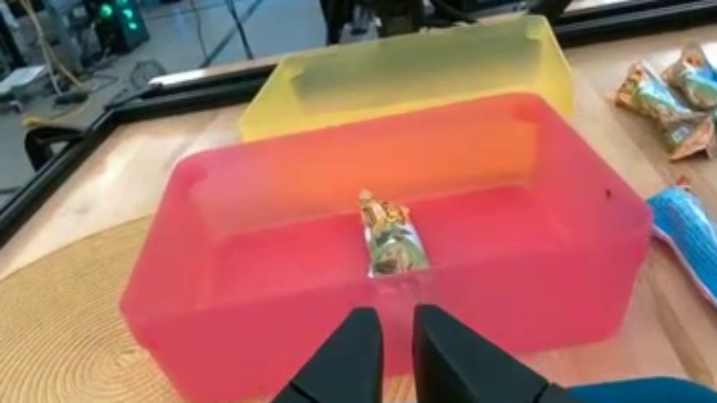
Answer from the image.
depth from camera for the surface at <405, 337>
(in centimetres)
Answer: It's roughly 29.7 cm from the lens.
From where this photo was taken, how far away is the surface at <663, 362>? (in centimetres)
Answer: It's about 29.1 cm away.
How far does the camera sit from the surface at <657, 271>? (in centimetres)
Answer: It's roughly 34.5 cm from the lens.
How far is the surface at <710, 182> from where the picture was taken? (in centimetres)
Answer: Maybe 40.8 cm.
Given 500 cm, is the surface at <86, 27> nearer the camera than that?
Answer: Yep
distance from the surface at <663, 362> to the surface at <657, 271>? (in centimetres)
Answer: That's roughly 6.9 cm.
